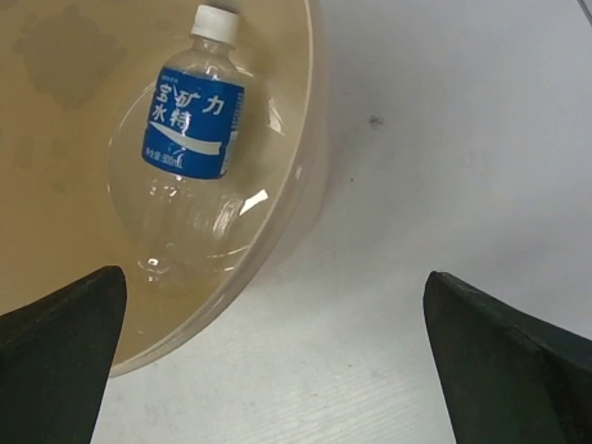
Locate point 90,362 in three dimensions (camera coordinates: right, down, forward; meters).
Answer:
(-0.050, 0.034, 0.121)

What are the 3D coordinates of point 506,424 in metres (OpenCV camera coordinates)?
(0.040, 0.038, 0.097)

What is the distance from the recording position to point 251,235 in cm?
41.6

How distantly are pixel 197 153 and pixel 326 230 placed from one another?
12.6 cm

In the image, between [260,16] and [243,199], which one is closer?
[260,16]

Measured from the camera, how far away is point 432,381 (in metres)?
0.39

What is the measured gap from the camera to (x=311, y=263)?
1.345 ft

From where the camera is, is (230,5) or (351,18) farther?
(351,18)

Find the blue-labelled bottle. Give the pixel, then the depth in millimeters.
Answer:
[190, 130], 334 millimeters

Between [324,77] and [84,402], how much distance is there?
0.414 feet

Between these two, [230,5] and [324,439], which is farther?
[324,439]

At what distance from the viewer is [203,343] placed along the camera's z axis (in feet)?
1.38

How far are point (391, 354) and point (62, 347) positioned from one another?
12.90 inches

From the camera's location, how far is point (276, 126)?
414mm

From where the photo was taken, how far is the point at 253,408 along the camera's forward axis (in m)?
0.41

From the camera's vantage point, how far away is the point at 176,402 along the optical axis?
0.42m

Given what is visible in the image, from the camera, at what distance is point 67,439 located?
0.11m

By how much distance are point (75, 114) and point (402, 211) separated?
0.27m
